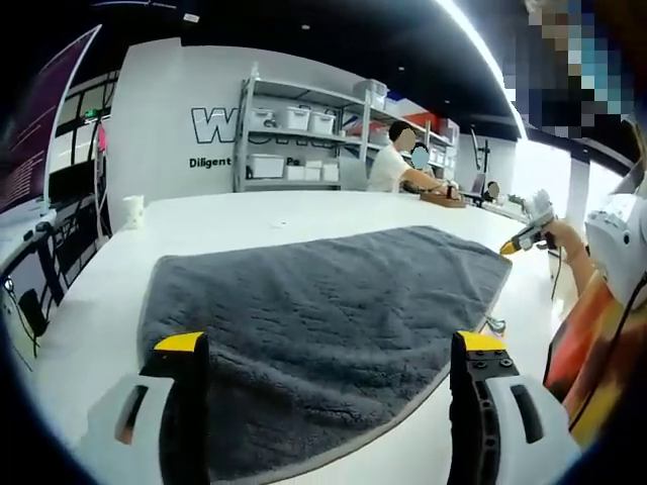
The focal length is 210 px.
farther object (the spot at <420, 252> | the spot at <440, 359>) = The spot at <420, 252>.
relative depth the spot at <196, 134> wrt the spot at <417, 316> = 175.1 cm.
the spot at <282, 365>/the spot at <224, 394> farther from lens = The spot at <282, 365>.
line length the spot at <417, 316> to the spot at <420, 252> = 22.3 cm.
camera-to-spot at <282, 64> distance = 216.4 cm.
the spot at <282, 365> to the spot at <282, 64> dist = 331.8 cm.
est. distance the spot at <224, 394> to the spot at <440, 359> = 18.4 cm.
